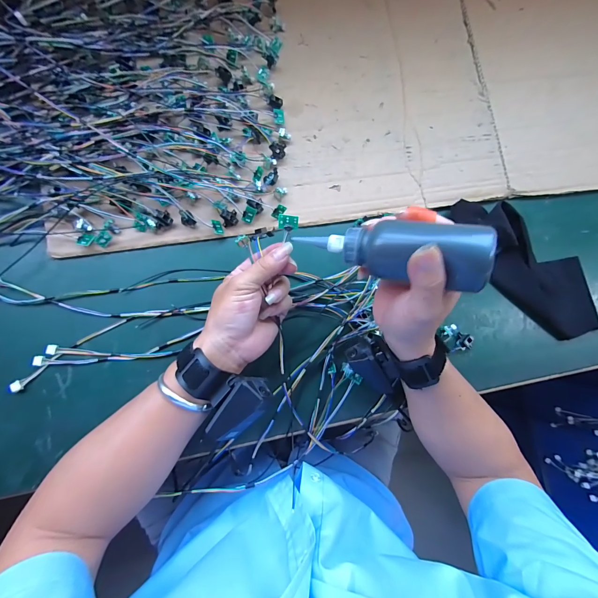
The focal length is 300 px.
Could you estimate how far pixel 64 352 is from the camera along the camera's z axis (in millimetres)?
327

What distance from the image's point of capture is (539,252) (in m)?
0.41

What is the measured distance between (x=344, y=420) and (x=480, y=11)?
62.1 centimetres

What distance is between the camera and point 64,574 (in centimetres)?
21.8

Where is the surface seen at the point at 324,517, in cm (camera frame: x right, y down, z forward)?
(2.3, 20.4, 27.8)

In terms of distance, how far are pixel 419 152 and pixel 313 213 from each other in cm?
17.3

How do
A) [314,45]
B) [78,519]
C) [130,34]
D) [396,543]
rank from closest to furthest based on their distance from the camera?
1. [78,519]
2. [396,543]
3. [130,34]
4. [314,45]

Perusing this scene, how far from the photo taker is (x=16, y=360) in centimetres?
32.1

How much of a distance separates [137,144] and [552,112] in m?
0.58

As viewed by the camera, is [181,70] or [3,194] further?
[181,70]

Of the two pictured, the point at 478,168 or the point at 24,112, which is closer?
the point at 24,112

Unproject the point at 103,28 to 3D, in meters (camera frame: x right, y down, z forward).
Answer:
(-0.234, -0.325, 0.357)

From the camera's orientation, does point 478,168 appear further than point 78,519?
Yes

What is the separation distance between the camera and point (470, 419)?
309 mm

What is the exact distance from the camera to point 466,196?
1.312 feet

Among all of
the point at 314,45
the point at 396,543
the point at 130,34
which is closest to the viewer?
the point at 396,543

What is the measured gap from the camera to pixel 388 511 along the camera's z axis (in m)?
0.43

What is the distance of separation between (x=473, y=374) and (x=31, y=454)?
0.51 metres

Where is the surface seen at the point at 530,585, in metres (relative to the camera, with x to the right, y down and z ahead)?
(0.173, 0.214, 0.222)

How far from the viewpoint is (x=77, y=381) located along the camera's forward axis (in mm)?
326

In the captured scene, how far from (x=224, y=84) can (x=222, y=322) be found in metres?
0.32

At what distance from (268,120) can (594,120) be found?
19.08 inches

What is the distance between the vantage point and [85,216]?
1.111 ft
